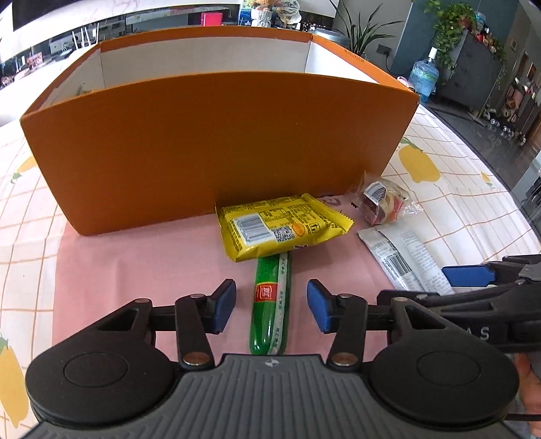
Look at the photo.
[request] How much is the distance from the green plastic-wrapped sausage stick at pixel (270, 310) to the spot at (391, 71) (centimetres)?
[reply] ~271.8 centimetres
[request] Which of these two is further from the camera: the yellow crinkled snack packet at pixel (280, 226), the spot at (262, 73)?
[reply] The yellow crinkled snack packet at pixel (280, 226)
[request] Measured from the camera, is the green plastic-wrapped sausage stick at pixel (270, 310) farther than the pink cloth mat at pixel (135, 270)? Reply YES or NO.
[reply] NO
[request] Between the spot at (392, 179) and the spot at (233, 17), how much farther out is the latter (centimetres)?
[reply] ~104.5 centimetres
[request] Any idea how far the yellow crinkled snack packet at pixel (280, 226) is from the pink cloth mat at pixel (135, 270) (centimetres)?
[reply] ~11.0 centimetres
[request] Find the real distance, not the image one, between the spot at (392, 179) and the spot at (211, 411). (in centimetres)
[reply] ~29.8 centimetres
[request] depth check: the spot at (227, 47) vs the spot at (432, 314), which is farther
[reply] The spot at (227, 47)
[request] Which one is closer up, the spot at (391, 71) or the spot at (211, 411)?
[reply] The spot at (211, 411)
